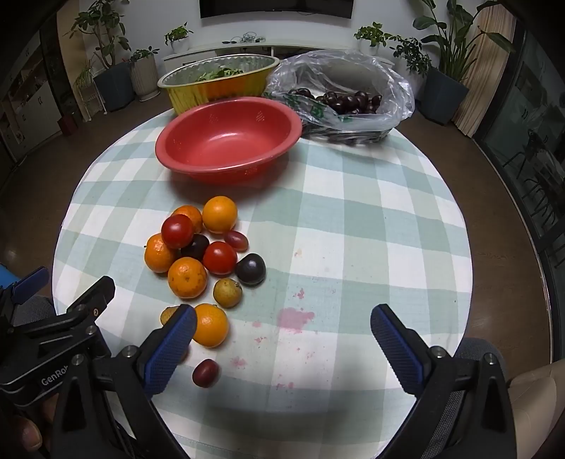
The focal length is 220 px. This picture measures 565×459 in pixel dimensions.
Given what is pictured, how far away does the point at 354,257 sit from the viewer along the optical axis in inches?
8.72

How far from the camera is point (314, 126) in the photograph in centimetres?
30.2

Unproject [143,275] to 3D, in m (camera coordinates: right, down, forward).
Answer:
(-0.153, 0.033, 0.200)

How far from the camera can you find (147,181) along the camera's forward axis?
0.886 ft

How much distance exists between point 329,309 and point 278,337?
5.4cm

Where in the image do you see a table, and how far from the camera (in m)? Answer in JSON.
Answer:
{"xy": [353, 230], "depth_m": 0.239}

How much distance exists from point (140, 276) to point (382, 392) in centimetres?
27.5

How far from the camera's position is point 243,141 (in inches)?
12.31

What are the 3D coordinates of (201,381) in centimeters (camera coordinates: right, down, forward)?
(-6.7, 11.2, 14.3)

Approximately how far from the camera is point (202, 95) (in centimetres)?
27.7

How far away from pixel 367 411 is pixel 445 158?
1.72m

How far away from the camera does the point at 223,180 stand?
242mm

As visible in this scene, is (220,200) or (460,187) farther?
(460,187)

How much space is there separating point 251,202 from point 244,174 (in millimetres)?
35

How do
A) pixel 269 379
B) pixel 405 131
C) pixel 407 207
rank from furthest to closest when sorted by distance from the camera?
pixel 405 131 → pixel 407 207 → pixel 269 379

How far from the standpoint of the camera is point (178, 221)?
173 mm

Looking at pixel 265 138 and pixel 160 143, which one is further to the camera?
pixel 265 138

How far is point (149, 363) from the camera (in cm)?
6.0

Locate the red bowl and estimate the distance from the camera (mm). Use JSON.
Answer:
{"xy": [226, 141], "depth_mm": 311}
